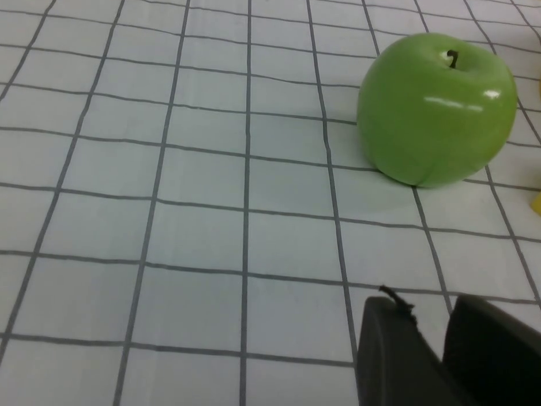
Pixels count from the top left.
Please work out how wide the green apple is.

I'd say 0.077 m.

